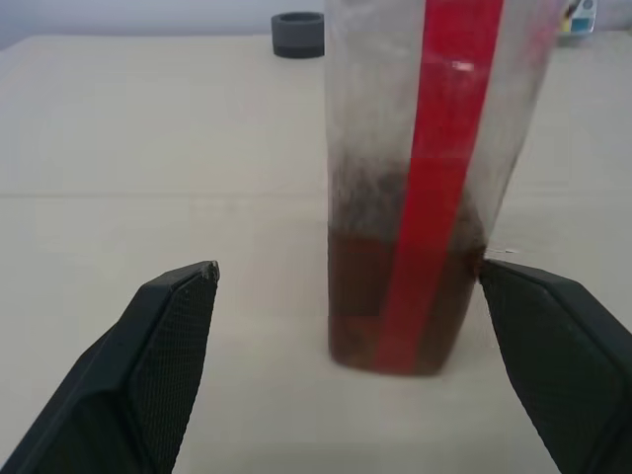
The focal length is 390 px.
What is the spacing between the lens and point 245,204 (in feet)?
0.670

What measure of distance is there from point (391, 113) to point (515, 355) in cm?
5.8

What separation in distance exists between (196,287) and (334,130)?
0.047 m

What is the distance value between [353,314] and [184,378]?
0.056 meters

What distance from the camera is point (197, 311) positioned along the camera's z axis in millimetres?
85

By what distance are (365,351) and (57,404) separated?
0.087m

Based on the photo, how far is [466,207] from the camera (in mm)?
88

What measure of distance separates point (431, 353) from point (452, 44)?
86 millimetres

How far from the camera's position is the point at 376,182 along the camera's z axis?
0.090 m

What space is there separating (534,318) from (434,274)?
2.8cm

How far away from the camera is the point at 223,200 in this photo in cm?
20.7

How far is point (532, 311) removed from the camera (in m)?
0.077

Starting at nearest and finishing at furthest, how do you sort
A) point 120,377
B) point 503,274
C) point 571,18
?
point 120,377, point 503,274, point 571,18

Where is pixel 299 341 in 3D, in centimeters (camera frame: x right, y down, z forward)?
(-0.6, 3.6, 13.6)

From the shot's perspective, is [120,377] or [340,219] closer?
[120,377]

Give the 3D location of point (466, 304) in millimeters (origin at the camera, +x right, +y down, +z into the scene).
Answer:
(43, 19, 111)

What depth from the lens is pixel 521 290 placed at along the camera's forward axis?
0.082 m

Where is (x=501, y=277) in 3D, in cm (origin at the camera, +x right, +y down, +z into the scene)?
(4.5, 0.9, 9.3)

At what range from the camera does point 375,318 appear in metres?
0.114

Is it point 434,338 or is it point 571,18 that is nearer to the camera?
point 434,338

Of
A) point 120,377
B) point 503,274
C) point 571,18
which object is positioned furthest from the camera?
point 571,18

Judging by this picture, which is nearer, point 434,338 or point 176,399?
point 176,399

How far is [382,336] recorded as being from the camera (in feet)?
0.386
